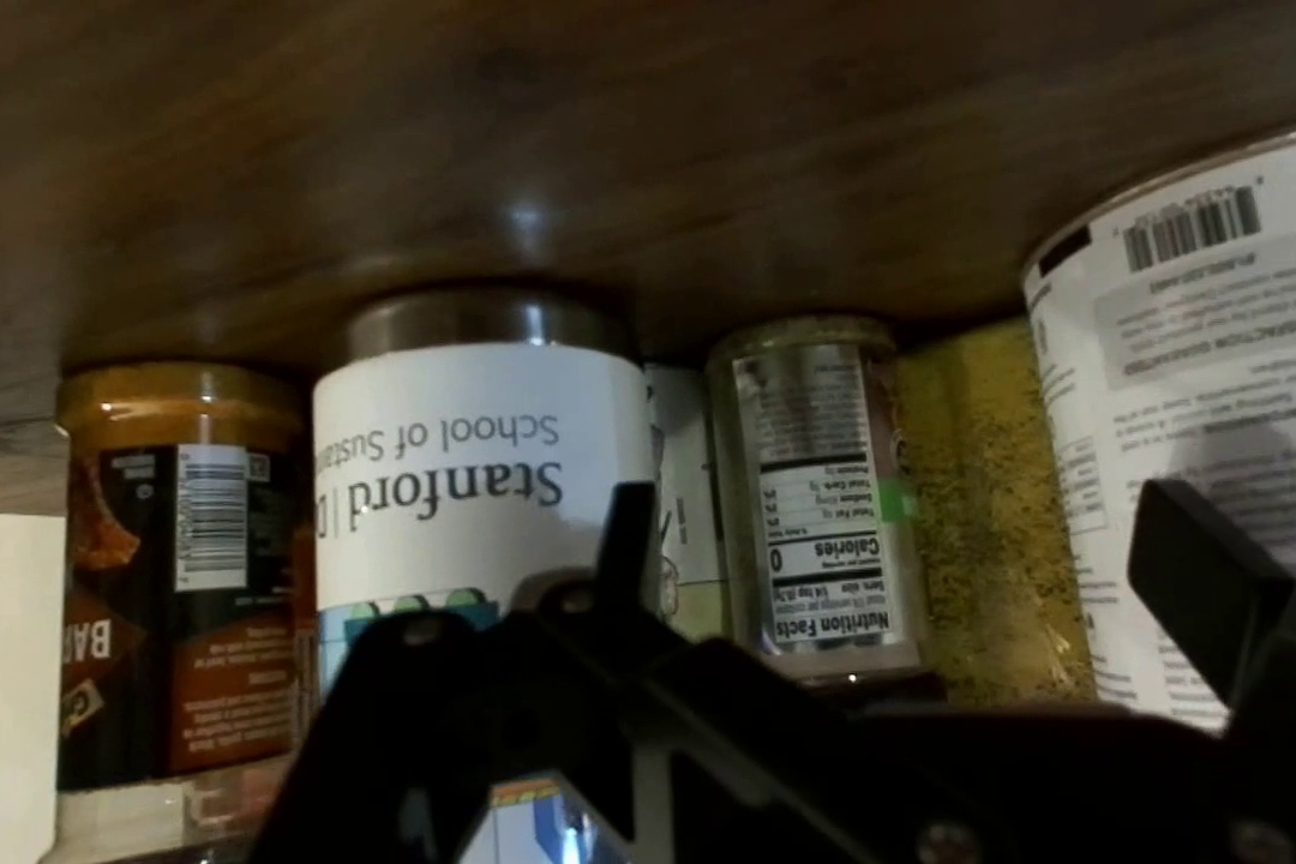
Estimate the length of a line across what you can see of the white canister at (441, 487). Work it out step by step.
Actual size: about 7.2 cm
Edges: (315, 494), (652, 476)
Size in pixels = sqrt((652 - 315)^2 + (494 - 476)^2) = 337 px
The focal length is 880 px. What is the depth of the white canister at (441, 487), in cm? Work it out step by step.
Distance from the camera = focal length * actual size / size in pixels = 880 * 7.2 / 337 = 18.8 cm
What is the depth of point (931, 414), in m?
0.258
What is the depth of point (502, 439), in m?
0.179
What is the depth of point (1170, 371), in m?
0.170
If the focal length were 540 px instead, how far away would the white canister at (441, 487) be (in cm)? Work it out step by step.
Distance from the camera = focal length * actual size / size in pixels = 540 * 7.2 / 337 = 11.5 cm
